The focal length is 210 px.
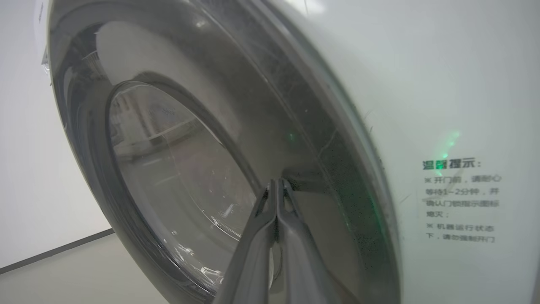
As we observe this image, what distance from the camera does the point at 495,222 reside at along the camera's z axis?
99mm

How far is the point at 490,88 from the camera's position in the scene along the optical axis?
0.265 ft

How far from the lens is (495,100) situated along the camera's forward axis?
0.081m

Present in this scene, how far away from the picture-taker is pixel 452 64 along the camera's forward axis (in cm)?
8.4

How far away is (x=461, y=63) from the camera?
8.3cm

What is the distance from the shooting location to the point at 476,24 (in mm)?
74
